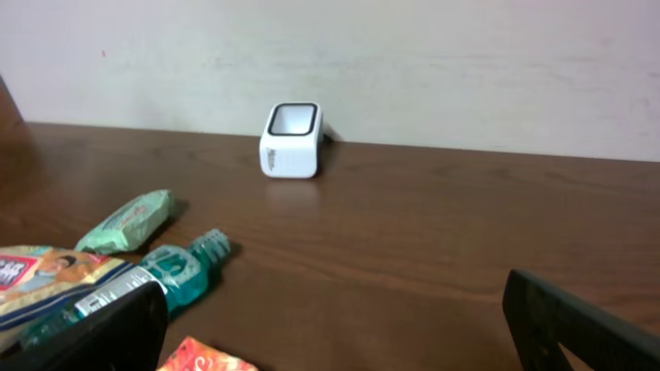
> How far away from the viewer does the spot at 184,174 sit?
Roughly 54.7 cm
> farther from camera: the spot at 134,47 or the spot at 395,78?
The spot at 134,47
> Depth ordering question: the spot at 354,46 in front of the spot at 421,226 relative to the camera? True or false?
False
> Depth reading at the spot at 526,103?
Roughly 51.5 cm
